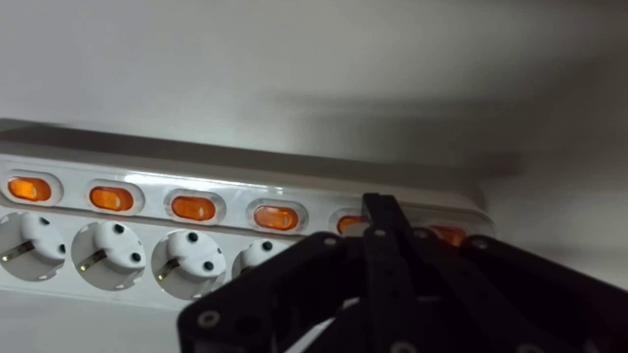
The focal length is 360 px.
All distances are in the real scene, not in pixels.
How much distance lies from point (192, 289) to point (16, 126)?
0.145 m

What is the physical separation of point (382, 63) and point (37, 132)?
0.678 feet

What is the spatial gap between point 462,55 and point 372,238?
0.128m

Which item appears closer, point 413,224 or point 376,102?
point 413,224

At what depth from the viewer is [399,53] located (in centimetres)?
19.7

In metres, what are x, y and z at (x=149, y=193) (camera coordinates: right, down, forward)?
(-0.081, 0.007, 0.176)

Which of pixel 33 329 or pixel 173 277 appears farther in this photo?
pixel 33 329

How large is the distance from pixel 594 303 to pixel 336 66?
15.5cm

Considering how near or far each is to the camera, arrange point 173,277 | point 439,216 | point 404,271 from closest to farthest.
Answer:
point 404,271, point 439,216, point 173,277

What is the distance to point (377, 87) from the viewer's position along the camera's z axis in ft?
0.662

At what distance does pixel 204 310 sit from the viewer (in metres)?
0.088

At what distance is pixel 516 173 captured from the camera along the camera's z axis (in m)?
0.211

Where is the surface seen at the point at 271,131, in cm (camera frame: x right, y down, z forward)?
(-2.6, -2.8, 21.0)

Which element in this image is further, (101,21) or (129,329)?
(129,329)

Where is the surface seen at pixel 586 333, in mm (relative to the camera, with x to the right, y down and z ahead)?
(71, 41, 94)

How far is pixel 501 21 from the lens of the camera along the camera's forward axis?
0.191 meters

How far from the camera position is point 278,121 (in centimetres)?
20.8

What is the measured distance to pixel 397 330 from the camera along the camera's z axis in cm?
7.4

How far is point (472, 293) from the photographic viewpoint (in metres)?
0.090

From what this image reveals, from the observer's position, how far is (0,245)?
0.626 feet

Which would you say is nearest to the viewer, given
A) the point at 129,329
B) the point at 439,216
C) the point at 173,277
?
the point at 439,216

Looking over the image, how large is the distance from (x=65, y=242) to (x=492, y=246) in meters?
0.200

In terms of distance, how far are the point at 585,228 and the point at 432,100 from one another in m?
0.123
